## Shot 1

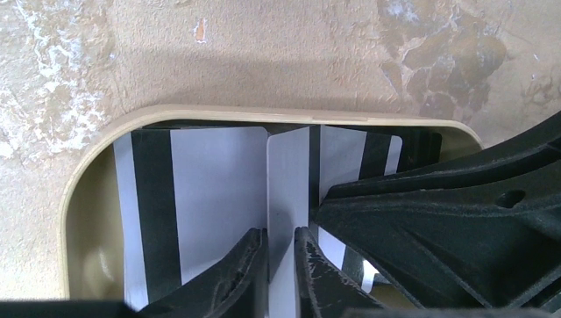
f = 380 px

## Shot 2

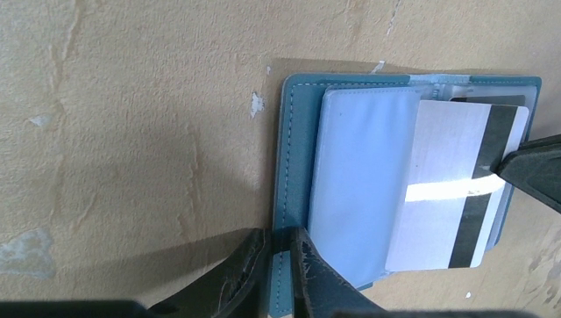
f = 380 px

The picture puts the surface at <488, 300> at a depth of 0.27 m.
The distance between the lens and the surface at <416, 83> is 0.16 m.
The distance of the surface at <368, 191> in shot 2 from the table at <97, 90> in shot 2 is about 0.11 m.
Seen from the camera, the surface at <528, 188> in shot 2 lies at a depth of 0.17 m.
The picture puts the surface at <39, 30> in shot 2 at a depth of 0.10 m.
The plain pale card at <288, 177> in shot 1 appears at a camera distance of 0.16 m.
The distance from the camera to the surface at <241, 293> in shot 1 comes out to 0.08 m.
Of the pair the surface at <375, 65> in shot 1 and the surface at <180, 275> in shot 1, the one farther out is the surface at <375, 65> in shot 1.
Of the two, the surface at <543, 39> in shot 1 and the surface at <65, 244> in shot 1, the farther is the surface at <543, 39> in shot 1.
